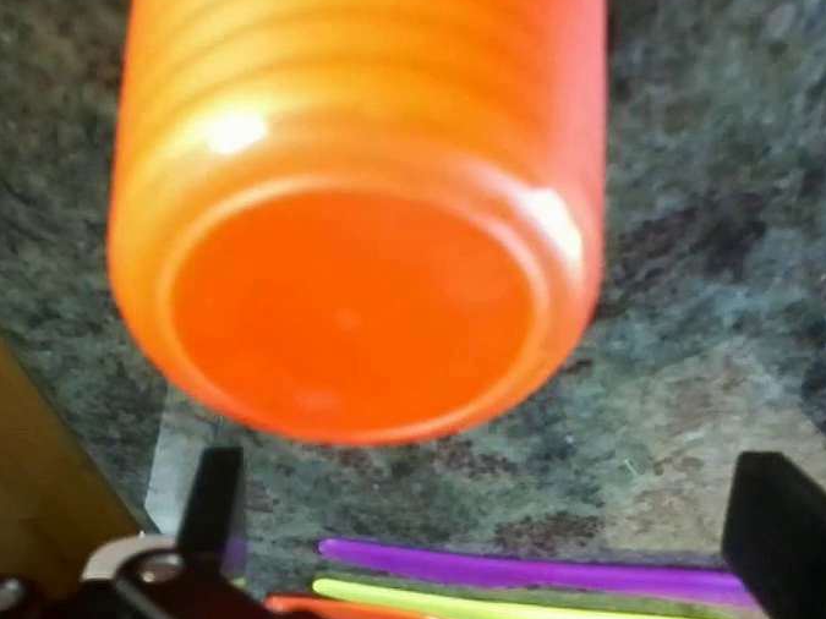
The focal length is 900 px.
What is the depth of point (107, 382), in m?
0.258
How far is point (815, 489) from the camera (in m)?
0.138
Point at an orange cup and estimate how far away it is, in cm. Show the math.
Location: (355, 302)
Opposite edges: (110, 196), (605, 196)
Size in the image = 605 - 110 = 495 px
Real size ~ 5.5 cm
Depth = focal length * real size / size in the image = 900 * 5.5 / 495 = 10.0 cm
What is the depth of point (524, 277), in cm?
9.6
